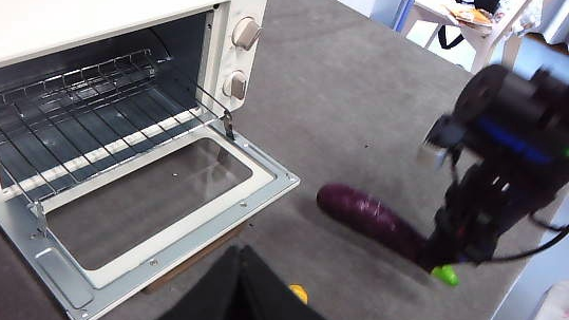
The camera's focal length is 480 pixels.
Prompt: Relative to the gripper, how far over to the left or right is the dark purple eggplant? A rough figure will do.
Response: Right: 0.14 m

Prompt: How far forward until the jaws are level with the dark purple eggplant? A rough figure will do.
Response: About 0.39 m

